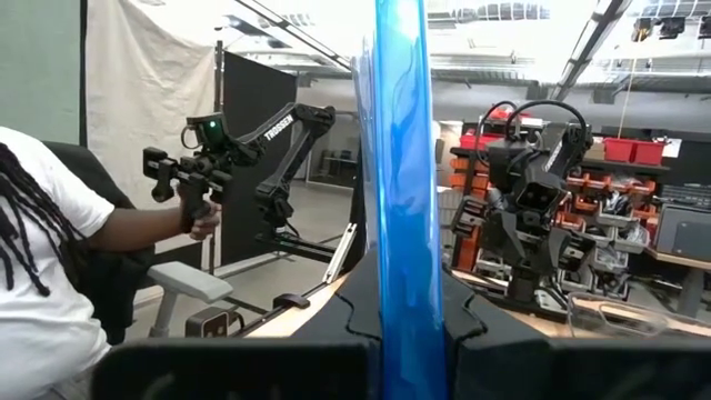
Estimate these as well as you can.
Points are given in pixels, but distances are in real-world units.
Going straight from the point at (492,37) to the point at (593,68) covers 113 centimetres.
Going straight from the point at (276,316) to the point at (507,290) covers 47 centimetres.
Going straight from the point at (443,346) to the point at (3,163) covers 68 centimetres.
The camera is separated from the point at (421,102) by 7 centimetres.
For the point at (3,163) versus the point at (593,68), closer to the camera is the point at (3,163).
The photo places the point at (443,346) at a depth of 6 centimetres.
